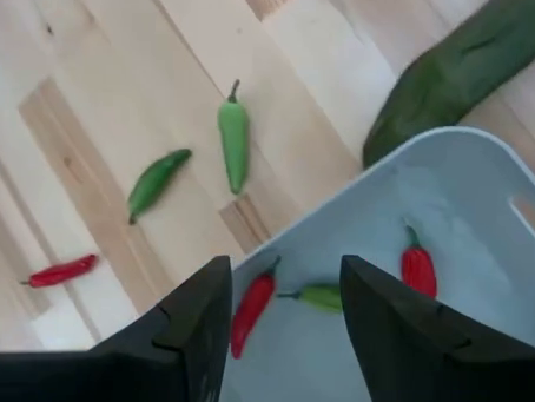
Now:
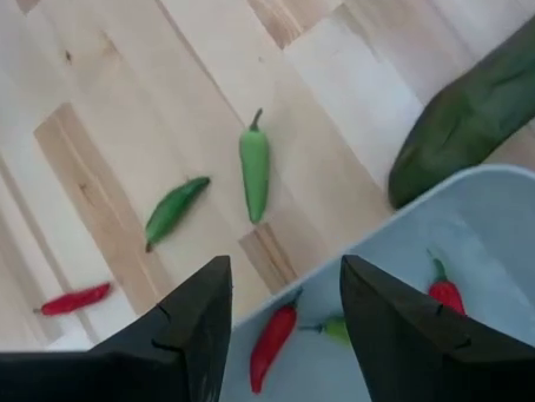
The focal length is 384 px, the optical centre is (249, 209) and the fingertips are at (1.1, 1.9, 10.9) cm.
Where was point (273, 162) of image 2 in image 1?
[252, 134]
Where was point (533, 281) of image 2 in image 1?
[499, 245]
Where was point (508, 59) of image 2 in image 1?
[480, 26]
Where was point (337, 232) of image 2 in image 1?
[312, 201]
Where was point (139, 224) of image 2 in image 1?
[122, 197]
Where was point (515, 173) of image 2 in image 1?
[472, 134]
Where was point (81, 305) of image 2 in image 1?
[68, 277]
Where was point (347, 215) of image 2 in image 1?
[322, 184]
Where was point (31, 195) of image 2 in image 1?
[16, 170]
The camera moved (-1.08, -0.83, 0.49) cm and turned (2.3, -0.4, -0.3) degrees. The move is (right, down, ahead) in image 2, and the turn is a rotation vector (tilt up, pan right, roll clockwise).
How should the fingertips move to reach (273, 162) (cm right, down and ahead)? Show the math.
In image 1: (252, 134)
Lens distortion: small
Without the rotation = (252, 134) rotated by (-2.3, 0.4, 0.3) degrees = (255, 150)
Parallax in x = 255 - 273 = -18 px
Pixels from centre = 255 - 249 = 6 px
Depth = (focal length · move right - pixels from centre · move ahead) / parallax = (384 · (-1.08) - 6 · 0.49) / (-18) = (-414.72 - 2.94) / (-18) = -417.66 / (-18) = 23.2 cm
Right of the camera = (x - centre x) · depth / focal length = (273 - 249) · 23.2 / 384 = 1.4 cm
Down from the camera = (y - centre y) · depth / focal length = (162 - 209) · 23.2 / 384 = -2.8 cm
From the fingertips = (right, down, depth) - fingertips = (1.4, -2.8, 23.2) - (1.1, 1.9, 10.9) = (0.3, -4.7, 12.3) cm
Would closing now pinch that exact spot? no
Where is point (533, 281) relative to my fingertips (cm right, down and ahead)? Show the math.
In image 1: (499, 245)
Lens distortion: small
Without the rotation = (499, 245) rotated by (-2.3, 0.4, 0.3) degrees = (504, 262)
Parallax in x = 504 - 533 = -29 px
Pixels from centre = 504 - 249 = 255 px
Depth = (focal length · move right - pixels from centre · move ahead) / parallax = (384 · (-1.08) - 255 · 0.49) / (-29) = (-414.72 - 124.95) / (-29) = -539.67 / (-29) = 18.6 cm
Right of the camera = (x - centre x) · depth / focal length = (533 - 249) · 18.6 / 384 = 13.8 cm
Down from the camera = (y - centre y) · depth / focal length = (281 - 209) · 18.6 / 384 = 3.5 cm
From the fingertips = (right, down, depth) - fingertips = (13.8, 3.5, 18.6) - (1.1, 1.9, 10.9) = (12.7, 1.6, 7.7) cm
Would closing now pinch that exact spot? no
